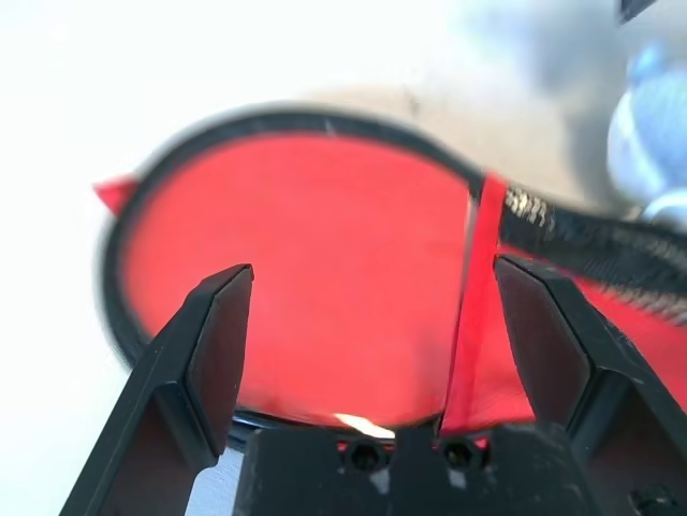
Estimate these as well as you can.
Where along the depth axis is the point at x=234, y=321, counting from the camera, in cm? I'd estimate 10.7 cm.
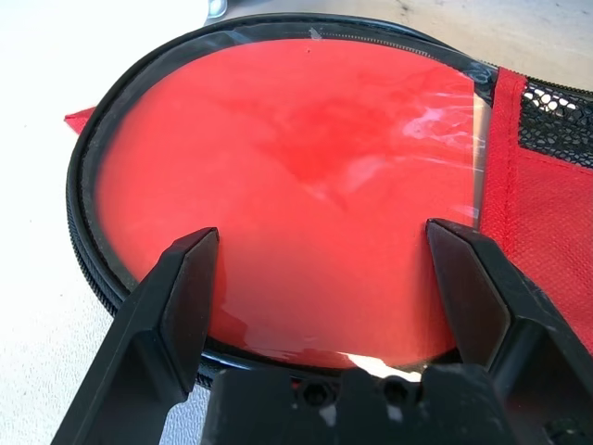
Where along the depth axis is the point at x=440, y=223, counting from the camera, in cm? I'd estimate 11.4 cm.
